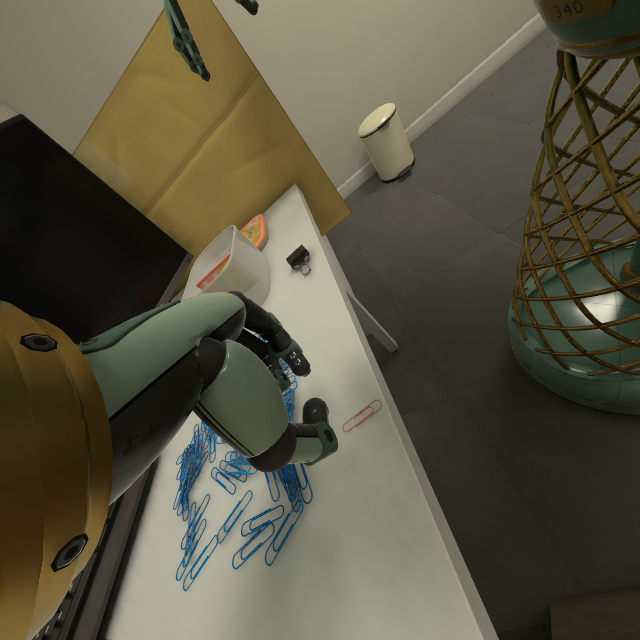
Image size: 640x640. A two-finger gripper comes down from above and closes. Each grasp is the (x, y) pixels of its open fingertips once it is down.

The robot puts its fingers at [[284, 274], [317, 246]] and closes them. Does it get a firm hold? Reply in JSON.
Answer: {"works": true}

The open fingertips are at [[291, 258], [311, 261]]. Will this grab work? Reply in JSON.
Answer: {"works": true}

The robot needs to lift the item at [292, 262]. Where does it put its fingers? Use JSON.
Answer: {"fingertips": [[288, 272], [313, 247]]}

